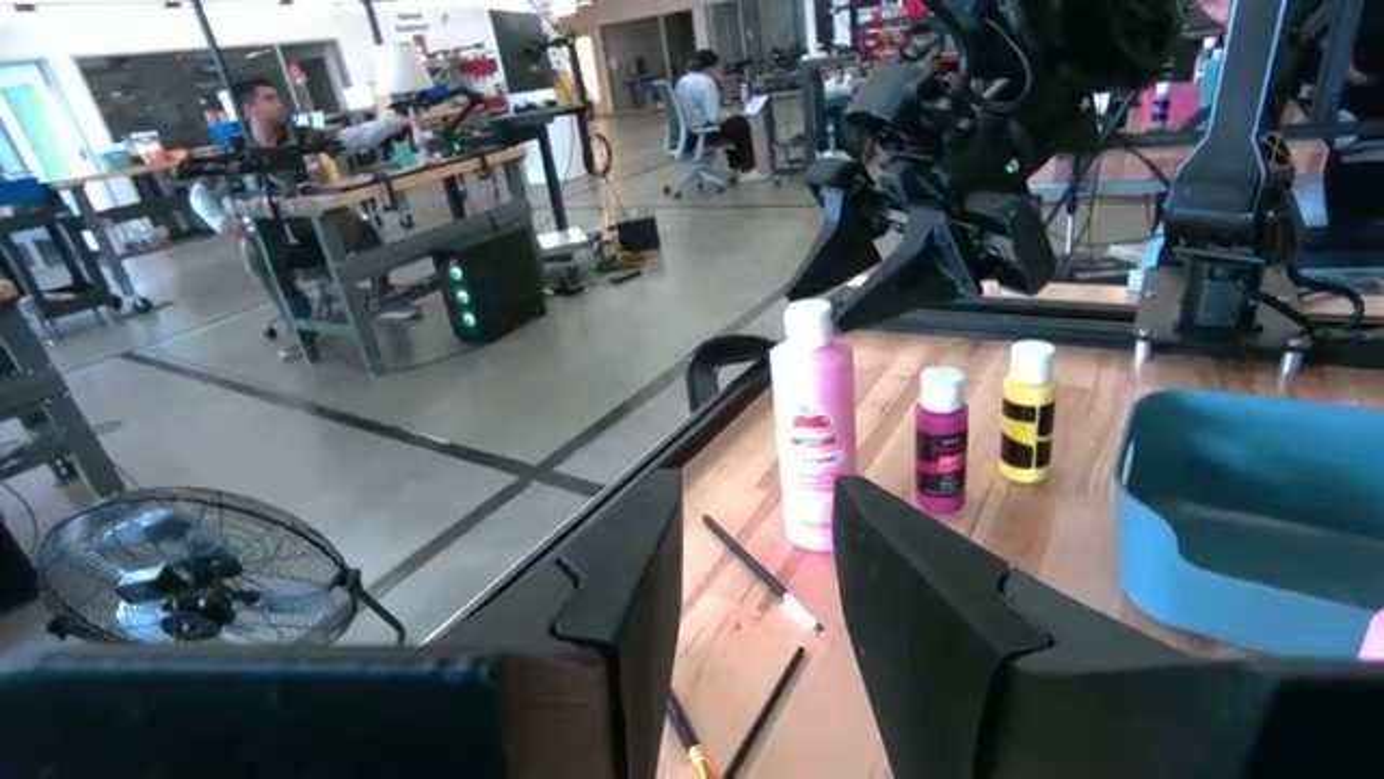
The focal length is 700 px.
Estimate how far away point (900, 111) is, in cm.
36.6
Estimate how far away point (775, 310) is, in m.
3.412
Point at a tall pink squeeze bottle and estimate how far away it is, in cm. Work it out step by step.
Position in the image: (814, 358)
Edges: (777, 426), (853, 423)
Apparent size = sqrt((853 - 777)^2 + (426 - 423)^2) = 76 px
Real size ≈ 4.5 cm
Distance from the camera = focal length * real size / apparent size = 700 * 4.5 / 76 = 41.4 cm
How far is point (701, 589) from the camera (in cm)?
44.4
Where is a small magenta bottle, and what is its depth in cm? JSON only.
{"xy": [943, 425], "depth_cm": 45.0}
